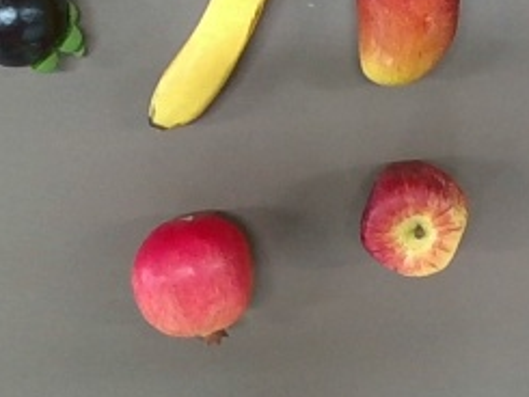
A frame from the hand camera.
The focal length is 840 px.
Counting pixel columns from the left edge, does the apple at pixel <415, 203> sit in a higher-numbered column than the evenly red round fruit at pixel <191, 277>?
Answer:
yes
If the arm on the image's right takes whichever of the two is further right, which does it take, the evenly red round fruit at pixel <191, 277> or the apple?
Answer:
the apple
